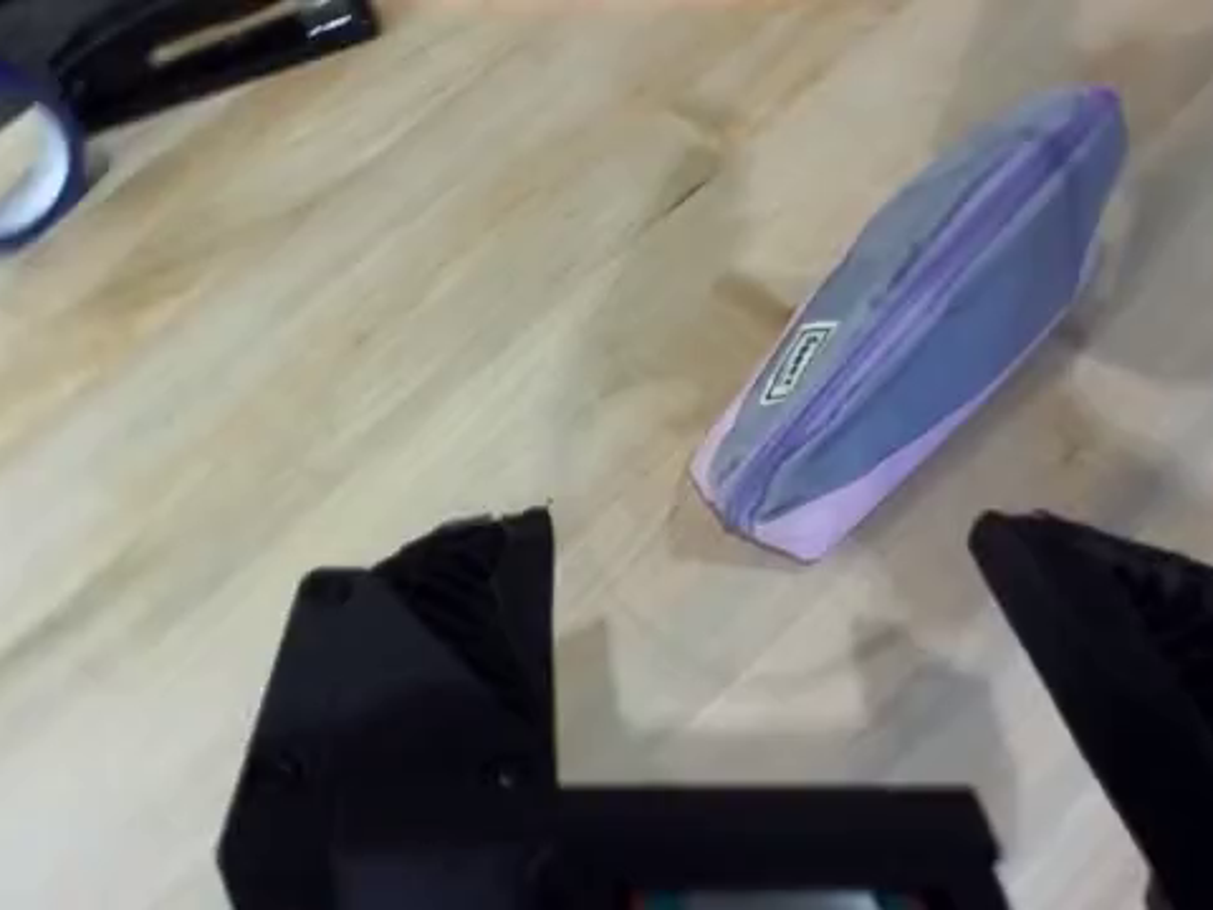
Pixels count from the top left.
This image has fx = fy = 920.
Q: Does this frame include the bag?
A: Yes.
